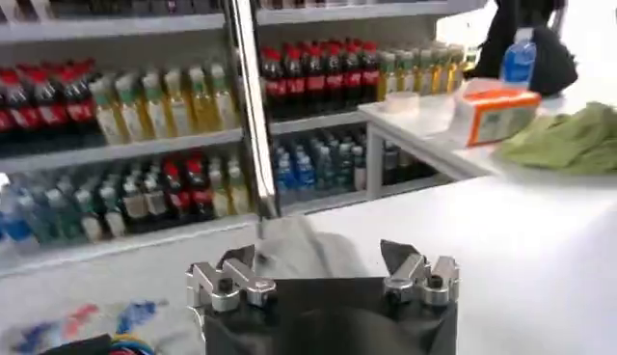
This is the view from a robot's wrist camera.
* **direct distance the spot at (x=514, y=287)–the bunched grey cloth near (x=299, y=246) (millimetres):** 220
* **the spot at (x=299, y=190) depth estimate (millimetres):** 1239
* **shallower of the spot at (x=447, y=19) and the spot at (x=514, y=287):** spot at (x=514, y=287)
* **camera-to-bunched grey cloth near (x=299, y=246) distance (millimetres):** 373
